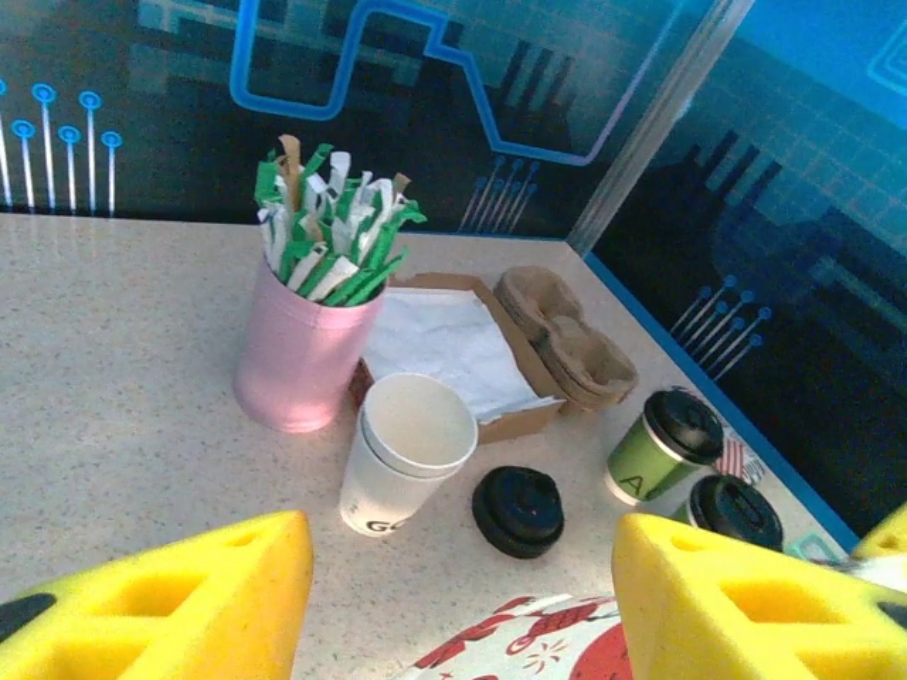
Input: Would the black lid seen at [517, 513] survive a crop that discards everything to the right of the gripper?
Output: no
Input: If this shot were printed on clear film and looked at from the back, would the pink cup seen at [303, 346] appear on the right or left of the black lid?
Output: right
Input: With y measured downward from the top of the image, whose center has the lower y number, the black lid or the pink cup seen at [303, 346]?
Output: the pink cup
